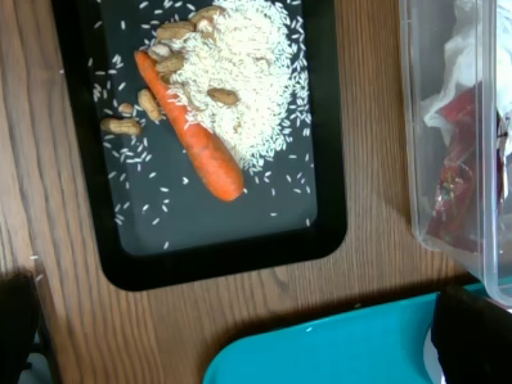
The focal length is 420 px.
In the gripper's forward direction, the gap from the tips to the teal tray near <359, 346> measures twenty centimetres.
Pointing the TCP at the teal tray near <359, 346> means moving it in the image down.
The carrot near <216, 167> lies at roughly thirty-one centimetres from the camera.
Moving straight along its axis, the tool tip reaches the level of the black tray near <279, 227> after twenty-two centimetres.
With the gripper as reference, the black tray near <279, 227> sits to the right.
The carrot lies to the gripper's left.
